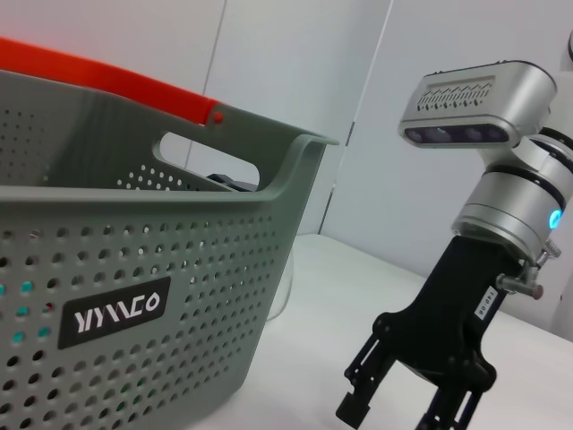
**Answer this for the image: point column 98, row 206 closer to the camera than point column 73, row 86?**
yes

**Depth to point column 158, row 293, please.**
roughly 260 millimeters

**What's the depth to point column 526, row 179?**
roughly 336 millimeters

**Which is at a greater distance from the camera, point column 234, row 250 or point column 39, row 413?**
point column 234, row 250

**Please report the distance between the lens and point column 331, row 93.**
roughly 847 millimeters

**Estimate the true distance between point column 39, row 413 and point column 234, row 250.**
roughly 123 millimeters

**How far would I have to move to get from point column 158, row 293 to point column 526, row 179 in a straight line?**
roughly 229 millimeters

